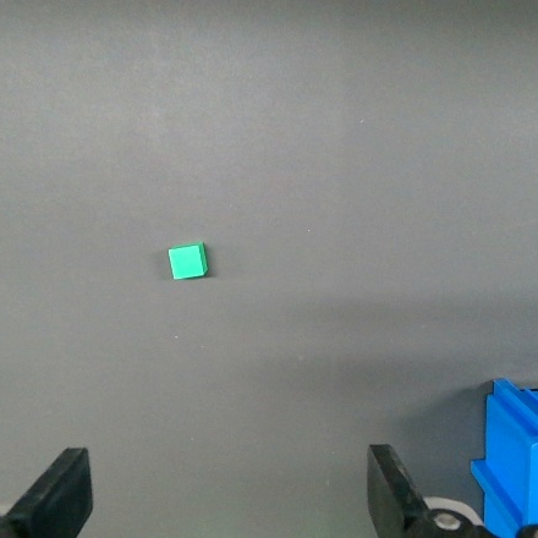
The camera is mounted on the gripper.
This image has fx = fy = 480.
In the direction the gripper is pointing, how far off is the green cube located at (187,257)? -> 404 millimetres
Estimate the sideways and vertical offset of the green cube located at (187,257) from the gripper's line of sight. -> left: 76 millimetres; up: 76 millimetres
